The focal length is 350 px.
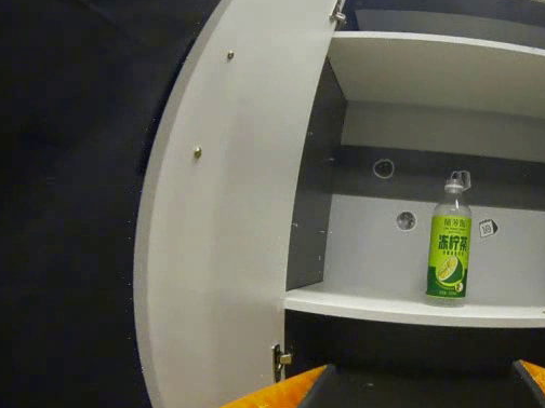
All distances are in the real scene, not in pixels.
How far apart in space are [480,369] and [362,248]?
384mm

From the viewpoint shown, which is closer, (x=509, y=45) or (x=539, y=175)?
(x=509, y=45)

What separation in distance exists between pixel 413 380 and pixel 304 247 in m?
0.381

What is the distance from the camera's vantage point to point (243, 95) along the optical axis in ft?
0.921

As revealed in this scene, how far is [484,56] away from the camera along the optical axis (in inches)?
15.03

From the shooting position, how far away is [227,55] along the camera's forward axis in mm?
243

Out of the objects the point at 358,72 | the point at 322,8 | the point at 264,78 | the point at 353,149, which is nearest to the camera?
the point at 264,78

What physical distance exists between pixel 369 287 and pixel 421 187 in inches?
9.54

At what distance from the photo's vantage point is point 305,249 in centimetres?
53.3

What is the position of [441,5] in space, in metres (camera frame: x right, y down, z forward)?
(0.242, -0.400, 0.468)

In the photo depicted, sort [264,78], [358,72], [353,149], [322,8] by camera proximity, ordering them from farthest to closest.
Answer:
[353,149] > [358,72] > [322,8] > [264,78]

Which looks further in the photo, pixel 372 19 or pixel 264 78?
pixel 372 19

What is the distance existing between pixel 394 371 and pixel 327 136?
53.4 cm

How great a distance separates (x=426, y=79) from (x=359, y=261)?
15.57 inches

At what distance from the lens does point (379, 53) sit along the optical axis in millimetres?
455

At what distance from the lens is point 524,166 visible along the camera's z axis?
21.32 inches

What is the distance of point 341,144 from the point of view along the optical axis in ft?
2.238

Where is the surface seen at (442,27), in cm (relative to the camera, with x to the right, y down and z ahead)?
(27.3, -38.4, 52.3)

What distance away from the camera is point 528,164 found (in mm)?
539

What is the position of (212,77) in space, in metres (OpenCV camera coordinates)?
(-0.051, -0.098, 0.234)

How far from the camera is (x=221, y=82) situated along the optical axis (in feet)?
0.806

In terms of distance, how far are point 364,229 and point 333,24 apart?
0.419 meters
